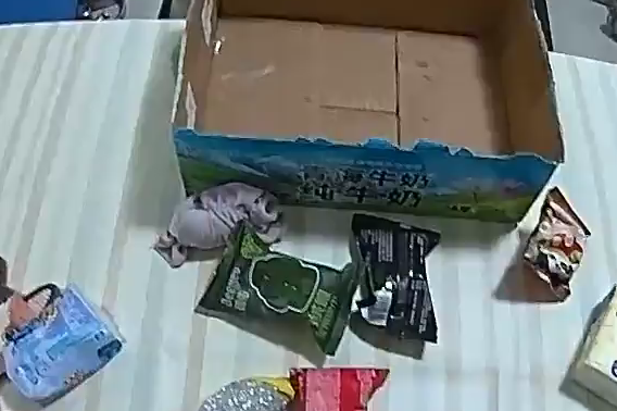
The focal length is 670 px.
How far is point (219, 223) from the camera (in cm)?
58.3
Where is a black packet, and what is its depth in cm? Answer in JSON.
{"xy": [395, 278], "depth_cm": 58.1}
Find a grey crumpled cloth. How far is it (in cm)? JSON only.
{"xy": [214, 219], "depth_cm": 58.3}
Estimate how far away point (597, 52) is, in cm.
163.1
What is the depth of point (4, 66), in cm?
71.0
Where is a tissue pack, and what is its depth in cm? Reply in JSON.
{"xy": [616, 351], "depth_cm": 52.9}
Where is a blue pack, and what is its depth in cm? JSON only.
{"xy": [59, 344], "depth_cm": 53.7}
